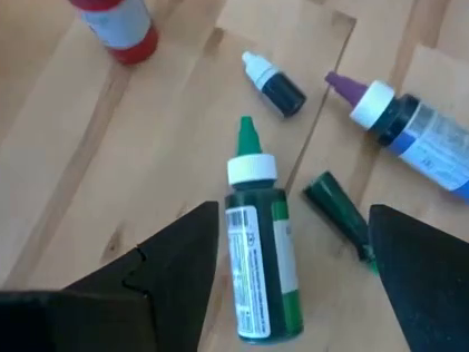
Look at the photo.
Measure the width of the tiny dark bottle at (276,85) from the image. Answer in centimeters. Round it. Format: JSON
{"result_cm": 2}

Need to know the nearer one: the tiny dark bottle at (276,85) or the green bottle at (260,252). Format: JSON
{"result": "green bottle"}

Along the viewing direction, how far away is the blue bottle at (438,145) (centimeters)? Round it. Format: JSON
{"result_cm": 20}

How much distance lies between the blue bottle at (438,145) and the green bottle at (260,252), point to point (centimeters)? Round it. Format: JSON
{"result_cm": 11}

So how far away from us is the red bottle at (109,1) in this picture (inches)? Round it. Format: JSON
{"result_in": 7}

